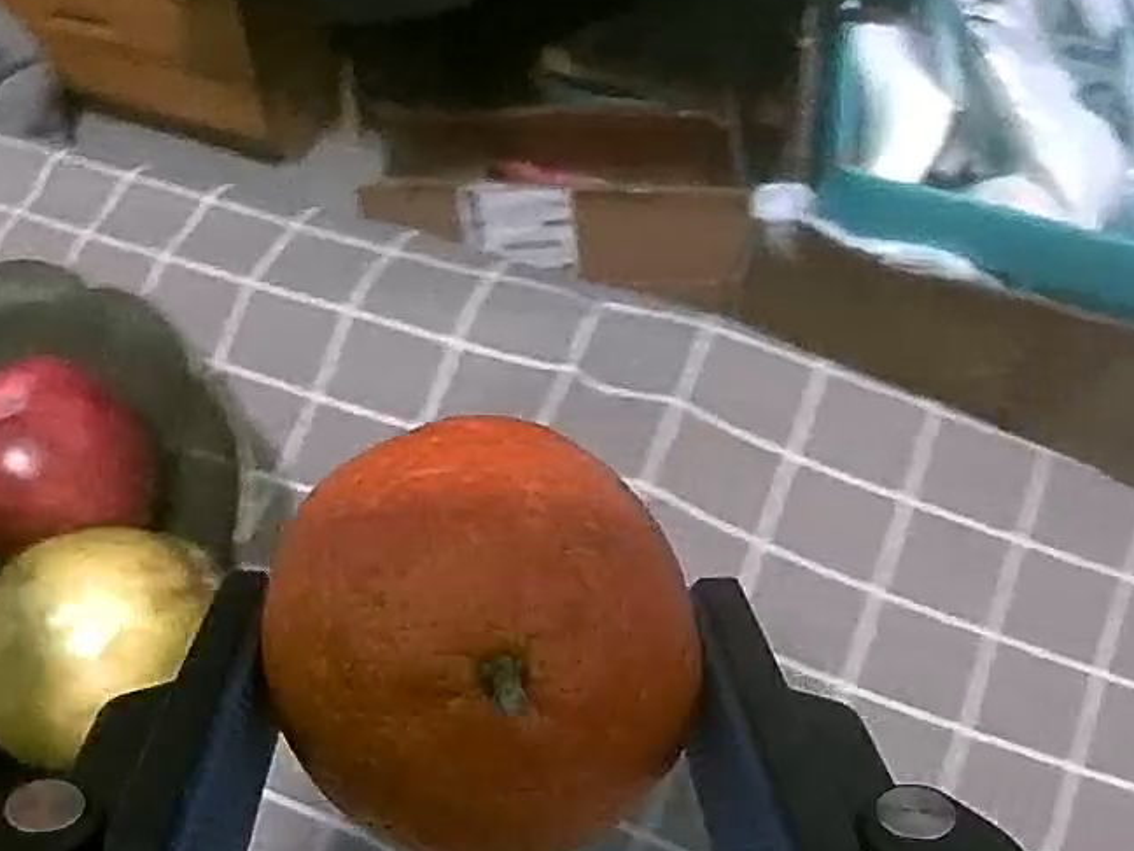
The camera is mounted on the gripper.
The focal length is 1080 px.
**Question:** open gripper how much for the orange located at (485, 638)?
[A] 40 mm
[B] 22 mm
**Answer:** A

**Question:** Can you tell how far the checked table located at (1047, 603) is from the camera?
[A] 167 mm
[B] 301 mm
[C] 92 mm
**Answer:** B

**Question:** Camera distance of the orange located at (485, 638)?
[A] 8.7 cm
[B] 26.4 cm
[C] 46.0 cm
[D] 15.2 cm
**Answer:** A

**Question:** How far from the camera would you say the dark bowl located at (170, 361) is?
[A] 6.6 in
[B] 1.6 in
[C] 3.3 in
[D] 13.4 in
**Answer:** D

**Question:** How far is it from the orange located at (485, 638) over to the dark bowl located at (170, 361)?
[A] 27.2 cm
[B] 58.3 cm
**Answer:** A

